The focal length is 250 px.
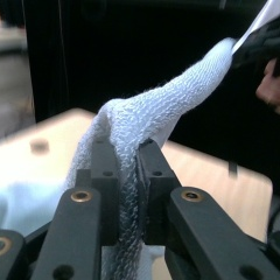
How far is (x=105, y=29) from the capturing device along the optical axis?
1.46 meters

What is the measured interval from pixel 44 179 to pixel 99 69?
117.6cm

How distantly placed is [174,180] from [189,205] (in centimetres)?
1.4

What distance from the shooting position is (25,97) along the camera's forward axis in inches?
79.28

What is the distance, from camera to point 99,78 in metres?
1.60

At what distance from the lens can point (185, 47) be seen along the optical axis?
133.2 cm

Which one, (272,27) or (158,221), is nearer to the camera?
(158,221)

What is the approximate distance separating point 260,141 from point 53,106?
4.117ft

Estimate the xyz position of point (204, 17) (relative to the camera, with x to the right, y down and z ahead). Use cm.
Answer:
(29.6, -57.2, 124.8)

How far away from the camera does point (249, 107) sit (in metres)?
1.35

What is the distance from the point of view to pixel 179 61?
4.501 feet

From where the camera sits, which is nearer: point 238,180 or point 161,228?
point 161,228

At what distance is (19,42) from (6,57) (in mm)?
147

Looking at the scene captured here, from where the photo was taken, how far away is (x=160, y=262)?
1.333ft

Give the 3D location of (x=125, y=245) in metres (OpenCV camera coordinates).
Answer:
(-0.006, 0.039, 0.093)

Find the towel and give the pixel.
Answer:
(154, 110)

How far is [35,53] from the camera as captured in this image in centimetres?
145.2

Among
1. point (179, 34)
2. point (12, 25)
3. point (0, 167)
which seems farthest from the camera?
point (12, 25)
